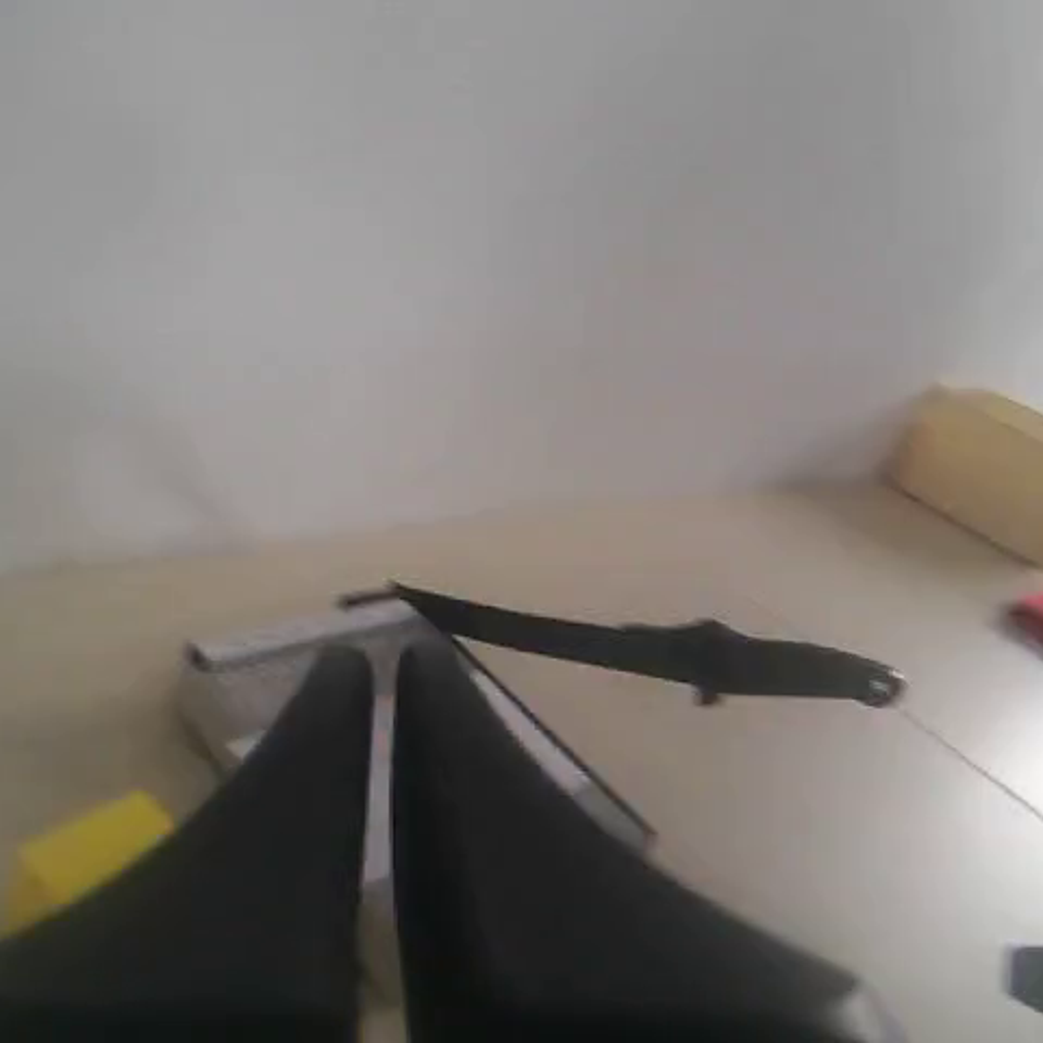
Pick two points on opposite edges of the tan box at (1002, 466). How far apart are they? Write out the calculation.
Real size ≈ 16.8 cm
Edge pixels: (972, 532), (1030, 408)
Apparent size = √((1030 − 972)² + (532 − 408)²) = 137 px
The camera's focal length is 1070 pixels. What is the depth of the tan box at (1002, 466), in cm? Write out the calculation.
Depth = focal length × real size ÷ apparent size = 1070 × 16.8 ÷ 137 = 131.2 cm
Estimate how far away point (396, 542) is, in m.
0.896
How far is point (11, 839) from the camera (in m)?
0.522
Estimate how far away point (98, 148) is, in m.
0.593
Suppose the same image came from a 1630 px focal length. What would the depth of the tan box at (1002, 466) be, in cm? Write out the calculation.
Depth = focal length × real size ÷ apparent size = 1630 × 16.8 ÷ 137 = 199.9 cm
